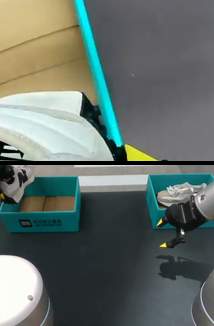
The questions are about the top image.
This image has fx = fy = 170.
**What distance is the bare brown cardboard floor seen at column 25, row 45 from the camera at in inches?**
Estimated at 12.1 inches.

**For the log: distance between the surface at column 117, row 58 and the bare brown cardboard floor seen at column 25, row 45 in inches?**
Roughly 7.4 inches in a straight line.

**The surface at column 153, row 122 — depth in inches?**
13.3 inches or so.

